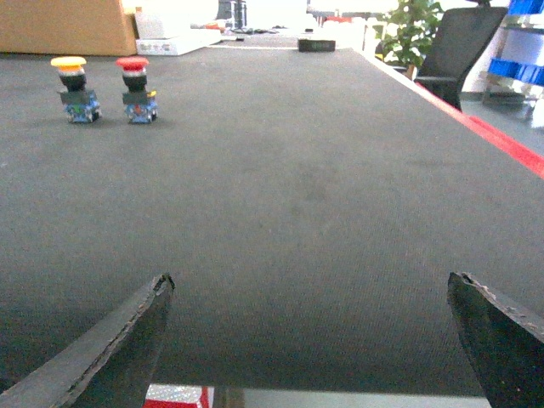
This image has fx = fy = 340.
Is the spot at (331,347) more distant from the camera than 9 in?
Answer: no
Is the spot at (168,138) more distant from the camera than 20 in?
Answer: no
Is the spot at (463,187) more distant from the camera than 22 in?
Answer: no
Is the spot at (200,197) more distant from the camera than 5 in?
Answer: yes
Is the spot at (449,116) more distant from the camera than 10 in?
Answer: yes
Is the spot at (506,347) more distant from the camera than 4 in?
Answer: no
Depth estimate for the spot at (472,184), please. (in inches) Reply in plain English.
Answer: The camera sees the spot at (472,184) at a depth of 12.4 in.
How long would a straight line from the spot at (472,184) to the spot at (331,347) be in inches? Reply in plain English.
Answer: Between the spot at (472,184) and the spot at (331,347), the distance is 8.8 in.
